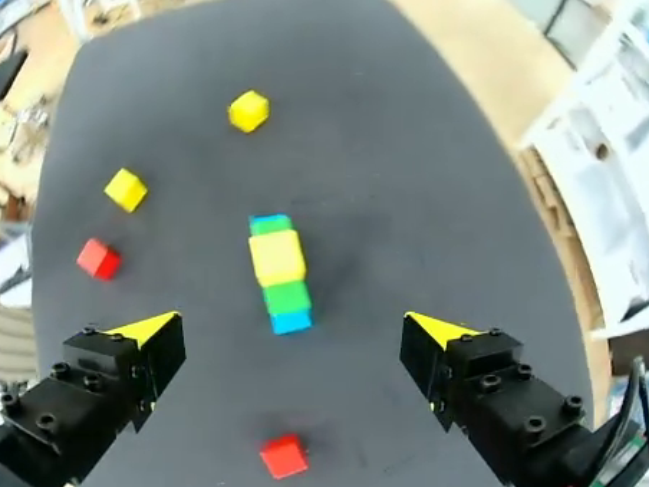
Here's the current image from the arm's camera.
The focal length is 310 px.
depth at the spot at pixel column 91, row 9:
164.5cm
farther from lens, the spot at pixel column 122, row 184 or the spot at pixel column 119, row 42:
the spot at pixel column 119, row 42
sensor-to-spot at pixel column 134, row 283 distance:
27.1cm
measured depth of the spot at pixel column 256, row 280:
28.9cm
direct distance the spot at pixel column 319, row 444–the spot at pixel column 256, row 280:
17.4cm
